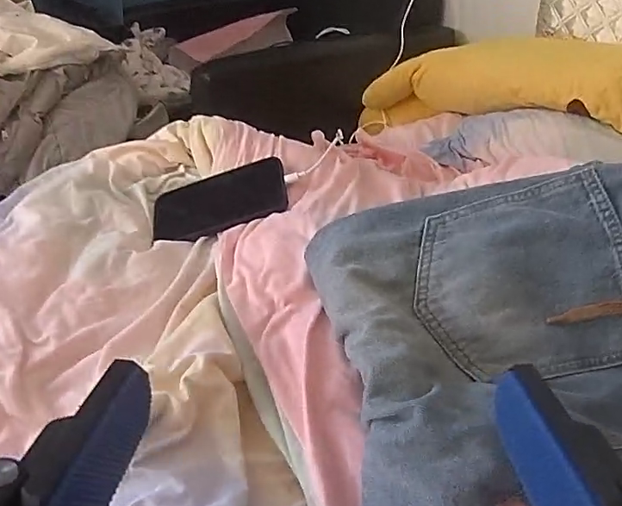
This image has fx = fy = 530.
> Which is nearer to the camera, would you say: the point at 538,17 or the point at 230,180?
point at 230,180
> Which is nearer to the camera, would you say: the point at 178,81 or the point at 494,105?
point at 494,105
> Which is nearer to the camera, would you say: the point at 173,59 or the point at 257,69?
point at 257,69
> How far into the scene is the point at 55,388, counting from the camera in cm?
38.1
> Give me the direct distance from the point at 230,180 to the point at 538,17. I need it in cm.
83.0
